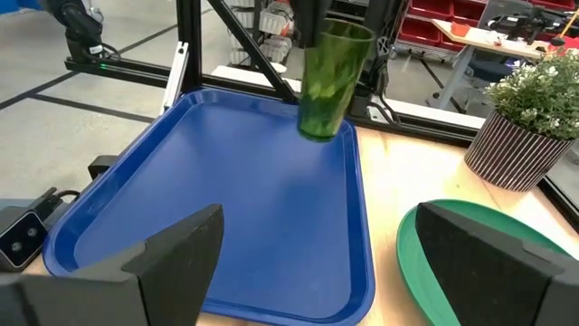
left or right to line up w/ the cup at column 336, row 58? right
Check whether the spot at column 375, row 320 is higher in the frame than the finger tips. No.
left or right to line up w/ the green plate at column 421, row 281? right
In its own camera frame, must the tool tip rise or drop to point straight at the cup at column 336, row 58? up
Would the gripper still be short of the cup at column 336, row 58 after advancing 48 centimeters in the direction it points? No.
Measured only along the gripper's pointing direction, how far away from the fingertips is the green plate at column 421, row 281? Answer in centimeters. 17.8
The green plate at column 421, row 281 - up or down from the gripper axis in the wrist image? down
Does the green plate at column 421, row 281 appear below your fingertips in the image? Yes.
